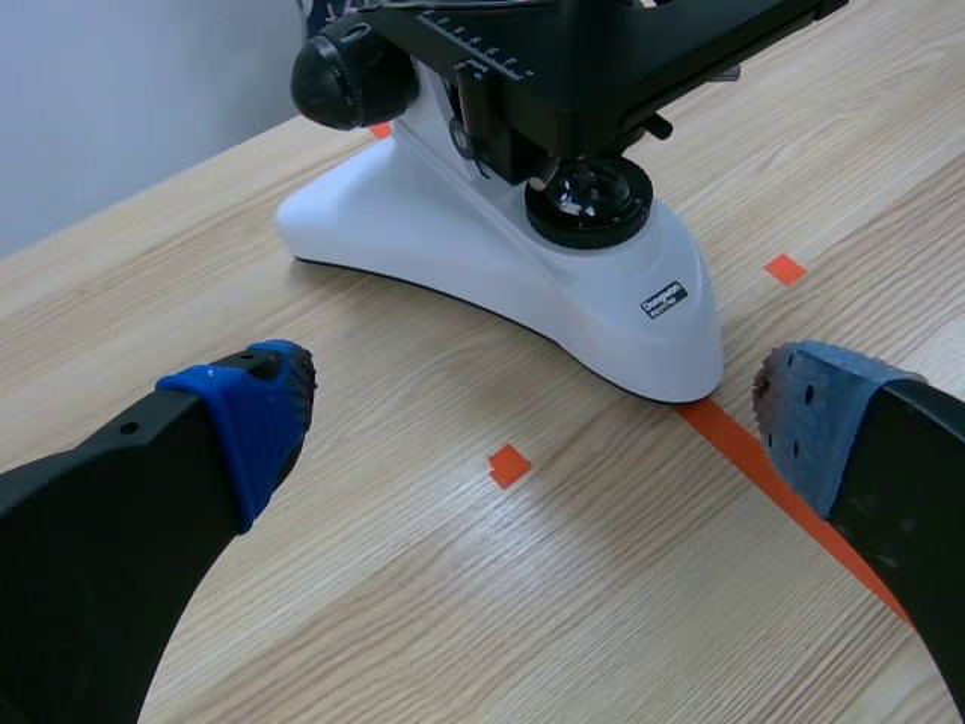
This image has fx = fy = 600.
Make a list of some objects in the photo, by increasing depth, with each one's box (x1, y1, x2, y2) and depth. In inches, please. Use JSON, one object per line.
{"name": "orange tape piece", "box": [677, 400, 911, 624], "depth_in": 12.1}
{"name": "orange tape piece", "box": [489, 445, 532, 490], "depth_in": 12.3}
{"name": "white and black microscope", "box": [277, 0, 847, 403], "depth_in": 12.8}
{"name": "orange tape piece", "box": [764, 255, 807, 287], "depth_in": 14.4}

